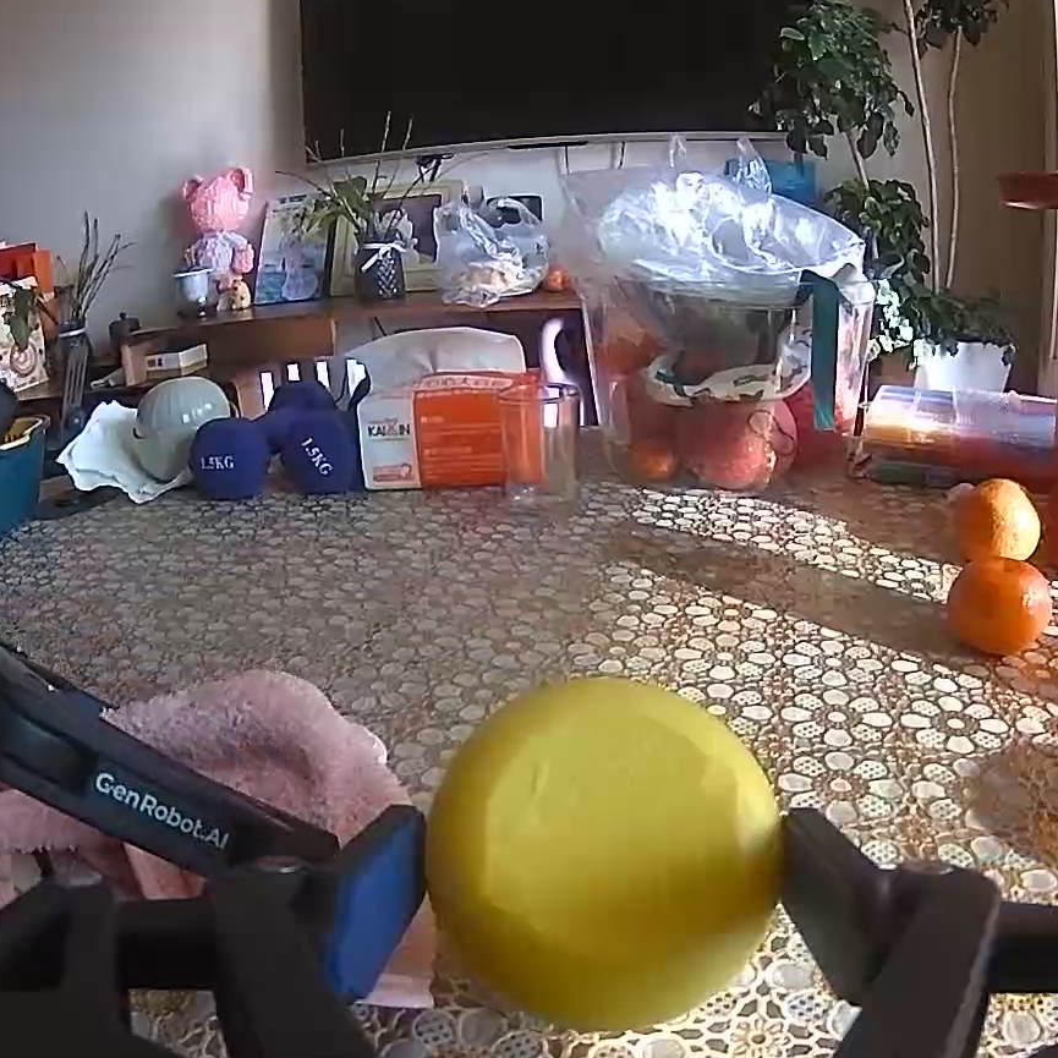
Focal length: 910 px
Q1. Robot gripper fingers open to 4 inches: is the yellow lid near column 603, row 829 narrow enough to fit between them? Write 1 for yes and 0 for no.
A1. 1

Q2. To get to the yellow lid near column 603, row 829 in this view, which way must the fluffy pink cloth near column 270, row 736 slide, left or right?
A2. right

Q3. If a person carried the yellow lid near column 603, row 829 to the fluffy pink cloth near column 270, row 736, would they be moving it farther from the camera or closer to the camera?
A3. farther

